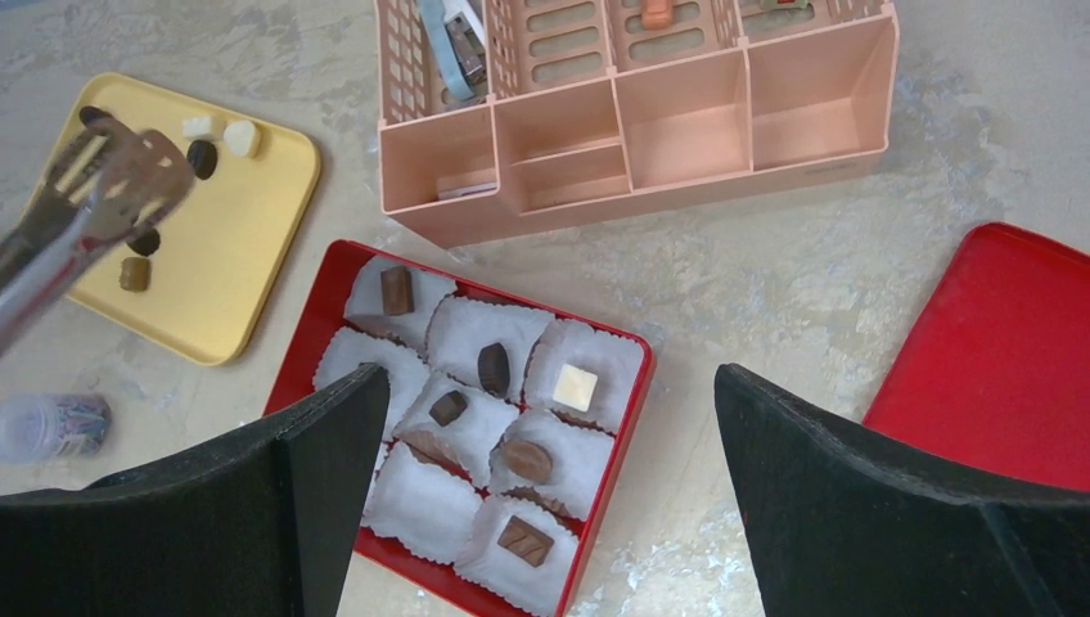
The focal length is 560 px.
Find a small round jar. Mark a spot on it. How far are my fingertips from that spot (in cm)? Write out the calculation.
Where the fingertips would meet: pixel (549, 374), depth ≈ 15.0 cm
Small round jar: pixel (52, 423), depth ≈ 46.1 cm
Ahead = object depth − fingertip depth = 46.1 − 15.0 = 31.1 cm
Right of the fingertips ≈ -41.9 cm
Down from the fingertips ≈ 7.3 cm
Distance = √(ahead² + right² + down²) = √(31.1² + (-41.9)² + 7.3²) = 52.7 cm
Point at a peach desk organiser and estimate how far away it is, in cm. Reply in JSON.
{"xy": [643, 129], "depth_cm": 40.9}
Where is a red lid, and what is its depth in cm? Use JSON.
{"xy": [1004, 347], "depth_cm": 34.9}
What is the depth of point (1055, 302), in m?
0.346
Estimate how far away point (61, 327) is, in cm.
53.8
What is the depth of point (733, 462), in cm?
13.6
